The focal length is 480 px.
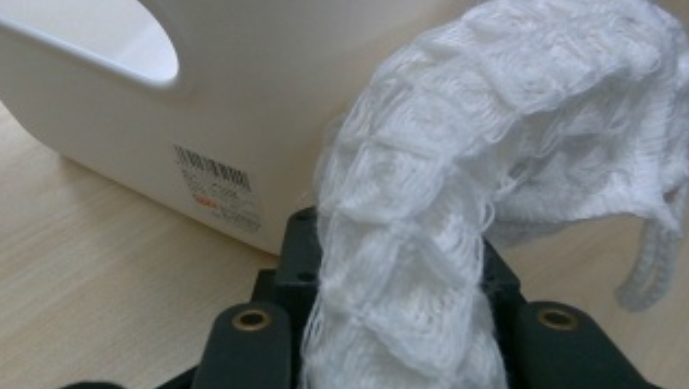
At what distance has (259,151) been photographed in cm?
11.4

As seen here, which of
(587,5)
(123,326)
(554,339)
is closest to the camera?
(554,339)

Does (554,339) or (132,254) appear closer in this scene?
(554,339)

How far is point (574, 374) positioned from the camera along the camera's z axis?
0.200 ft

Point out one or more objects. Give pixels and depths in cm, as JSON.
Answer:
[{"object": "barcode label", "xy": [217, 186], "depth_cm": 15.2}, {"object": "cloth", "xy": [486, 210], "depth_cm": 7.9}]

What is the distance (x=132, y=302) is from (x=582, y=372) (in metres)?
0.159

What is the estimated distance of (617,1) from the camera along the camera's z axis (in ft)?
0.314

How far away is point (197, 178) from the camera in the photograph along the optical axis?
156 millimetres

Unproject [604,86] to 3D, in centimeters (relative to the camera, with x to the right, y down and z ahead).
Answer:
(4.6, -1.9, 8.5)

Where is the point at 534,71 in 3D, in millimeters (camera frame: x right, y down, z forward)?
(33, -21, 84)

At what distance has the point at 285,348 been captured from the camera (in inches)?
2.62

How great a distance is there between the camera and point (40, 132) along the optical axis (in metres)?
0.193

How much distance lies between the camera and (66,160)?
0.211 meters

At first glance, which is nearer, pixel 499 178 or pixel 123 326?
pixel 499 178

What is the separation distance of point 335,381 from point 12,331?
15.8 cm

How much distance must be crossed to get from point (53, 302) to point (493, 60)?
174 millimetres

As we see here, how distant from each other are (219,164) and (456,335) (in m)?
0.092

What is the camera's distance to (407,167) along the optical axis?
0.247ft
